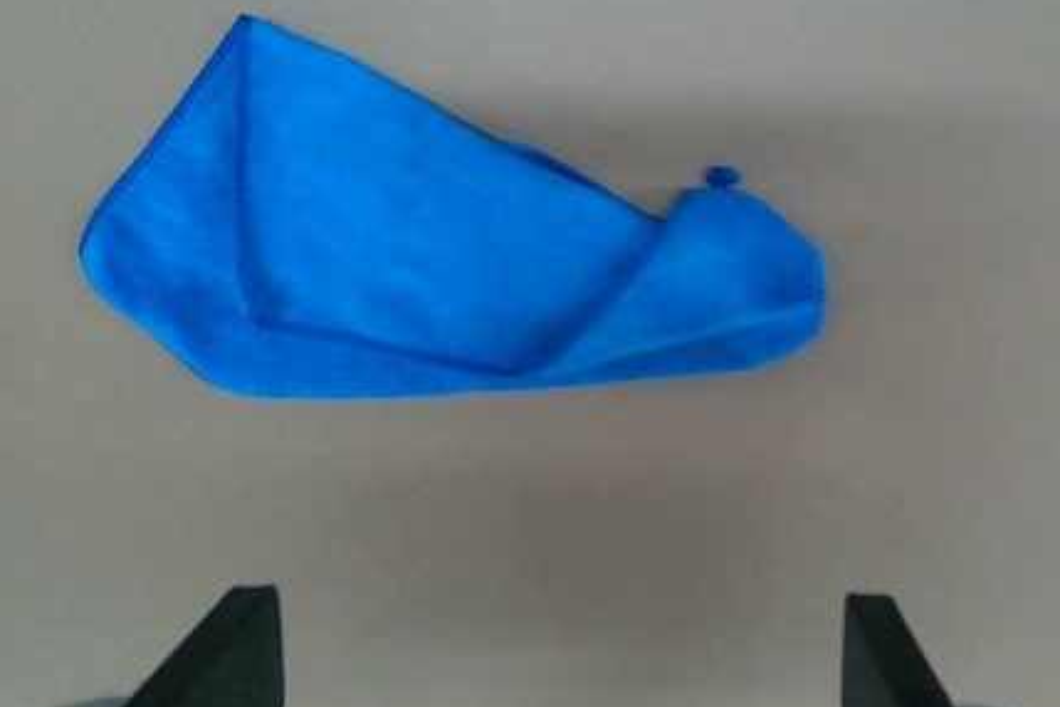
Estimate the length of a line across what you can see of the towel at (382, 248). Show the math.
Actual size ≈ 29.2 cm
Endpoints: (129, 168), (751, 365)
Size in the image = √((751 - 129)² + (365 - 168)²) = 652 px
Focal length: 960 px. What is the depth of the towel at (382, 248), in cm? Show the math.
Depth = focal length × actual size / size in the image = 960 × 29.2 / 652 = 43.0 cm
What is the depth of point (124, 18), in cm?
40.5
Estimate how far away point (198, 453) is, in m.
0.465
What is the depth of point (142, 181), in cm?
42.4
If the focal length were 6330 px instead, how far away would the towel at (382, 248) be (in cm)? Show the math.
Depth = focal length × actual size / size in the image = 6330 × 29.2 / 652 = 283.5 cm
